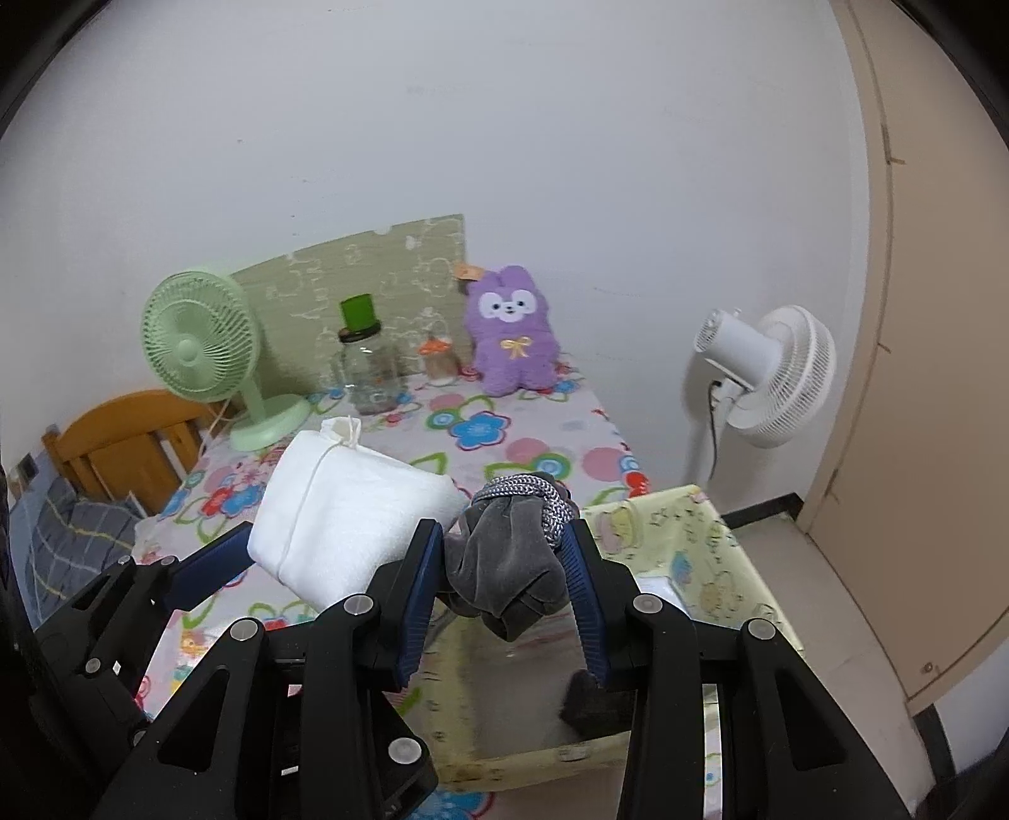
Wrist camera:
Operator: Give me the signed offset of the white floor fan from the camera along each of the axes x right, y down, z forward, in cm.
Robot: 50.5, -12.1, 56.7
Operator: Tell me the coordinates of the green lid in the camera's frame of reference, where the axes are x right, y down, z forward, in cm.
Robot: -21.3, -18.1, 53.7
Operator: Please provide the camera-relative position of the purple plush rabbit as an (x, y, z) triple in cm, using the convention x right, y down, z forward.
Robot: 0.8, -19.7, 59.8
